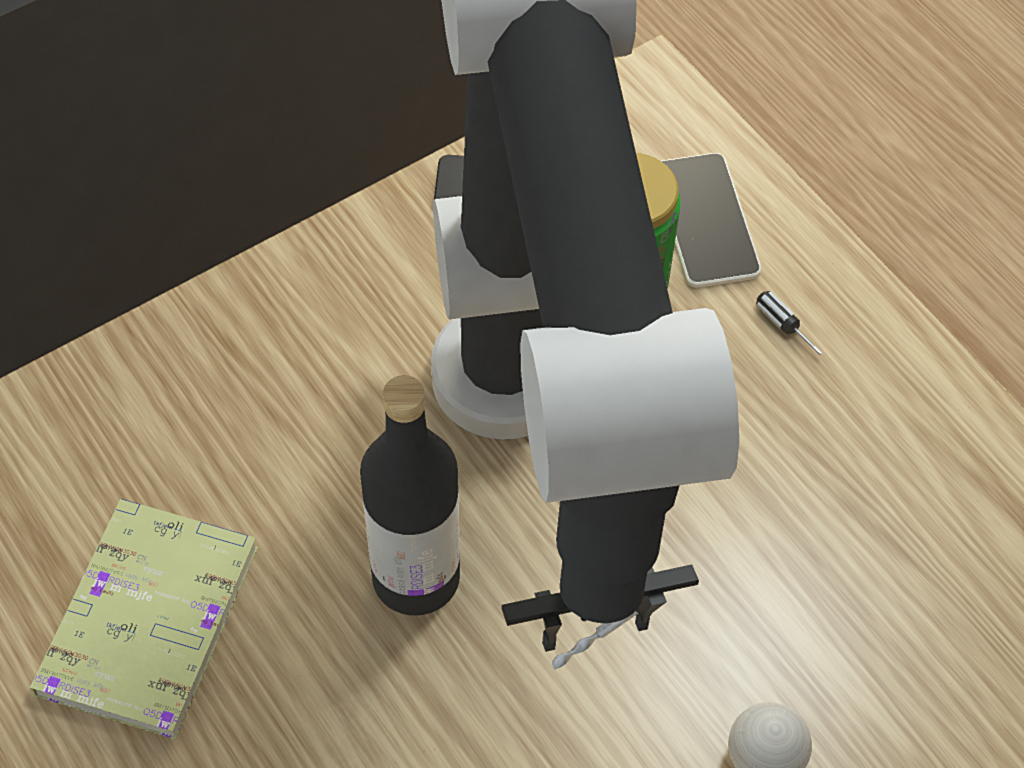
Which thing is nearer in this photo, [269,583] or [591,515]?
[591,515]

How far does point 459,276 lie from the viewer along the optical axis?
1.473 metres

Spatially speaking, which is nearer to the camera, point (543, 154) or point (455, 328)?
point (543, 154)

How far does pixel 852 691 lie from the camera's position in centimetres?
153.6

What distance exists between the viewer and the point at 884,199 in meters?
2.645

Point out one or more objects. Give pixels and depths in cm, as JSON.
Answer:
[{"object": "screwdriver", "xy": [781, 315], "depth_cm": 171.2}, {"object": "bottle", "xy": [411, 506], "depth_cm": 140.5}]

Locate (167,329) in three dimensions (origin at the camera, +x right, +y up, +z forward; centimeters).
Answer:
(-32.1, 5.1, 171.6)

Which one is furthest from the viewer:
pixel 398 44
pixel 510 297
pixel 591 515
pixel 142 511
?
pixel 398 44

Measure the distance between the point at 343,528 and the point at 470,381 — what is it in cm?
17.4

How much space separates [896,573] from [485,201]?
51.8 cm

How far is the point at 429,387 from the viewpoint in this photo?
168.7cm

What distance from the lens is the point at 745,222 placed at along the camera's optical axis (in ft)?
5.845

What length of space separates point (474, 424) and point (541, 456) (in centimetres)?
59.0

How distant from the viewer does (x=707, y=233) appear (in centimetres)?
177.4

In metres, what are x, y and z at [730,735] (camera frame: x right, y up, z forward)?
(0.175, -0.281, 1.472)

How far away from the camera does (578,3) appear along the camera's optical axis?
1104mm

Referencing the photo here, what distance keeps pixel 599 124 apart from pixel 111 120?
92.5 centimetres

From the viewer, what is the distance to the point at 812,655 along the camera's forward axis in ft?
5.093
